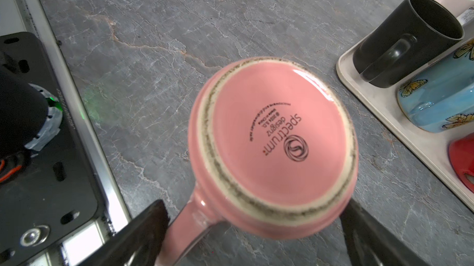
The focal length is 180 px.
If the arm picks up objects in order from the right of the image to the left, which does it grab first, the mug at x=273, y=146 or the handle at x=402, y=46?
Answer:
The handle.
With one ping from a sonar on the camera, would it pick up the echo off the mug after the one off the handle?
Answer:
No.
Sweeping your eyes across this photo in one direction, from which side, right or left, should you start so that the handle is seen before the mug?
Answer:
Right.
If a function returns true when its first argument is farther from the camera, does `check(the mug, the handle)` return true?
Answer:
No.
